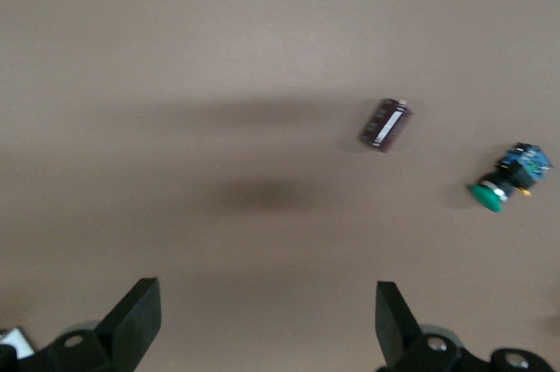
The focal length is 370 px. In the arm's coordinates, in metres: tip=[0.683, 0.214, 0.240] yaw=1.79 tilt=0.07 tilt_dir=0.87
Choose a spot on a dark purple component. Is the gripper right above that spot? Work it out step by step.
Dark purple component: pixel (385, 124)
Where the gripper would land: (273, 171)
Error right in the image: about 0.115 m
Error up in the image: about 0.051 m
Image right, in the arm's axes = (cos(yaw), sin(yaw)) = (cos(1.79), sin(1.79)) = (-0.217, 0.976)
Image up, in the arm's axes = (-sin(yaw), cos(yaw)) = (-0.976, -0.217)
Move = error right * image right + error up * image up = 0.115 * (-0.217, 0.976) + 0.051 * (-0.976, -0.217) = (-0.075, 0.101) m
Target = tip + move = (0.683, 0.214) + (-0.075, 0.101) = (0.608, 0.315) m
Length of the move = sqrt((-0.075)^2 + 0.101^2) = 0.126 m
Lined up (within 0.02 m)? 0.126 >= 0.02, so no
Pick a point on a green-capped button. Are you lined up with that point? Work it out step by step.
Green-capped button: pixel (507, 182)
Where the gripper would land: (273, 171)
Error right in the image: about 0.252 m
Error up in the image: about -0.014 m
Image right, in the arm's axes = (cos(yaw), sin(yaw)) = (cos(1.79), sin(1.79)) = (-0.217, 0.976)
Image up, in the arm's axes = (-sin(yaw), cos(yaw)) = (-0.976, -0.217)
Move = error right * image right + error up * image up = 0.252 * (-0.217, 0.976) + (-0.014) * (-0.976, -0.217) = (-0.041, 0.249) m
Target = tip + move = (0.683, 0.214) + (-0.041, 0.249) = (0.642, 0.463) m
Length of the move = sqrt((-0.041)^2 + 0.249^2) = 0.252 m
Lined up (within 0.02 m)? 0.252 >= 0.02, so no
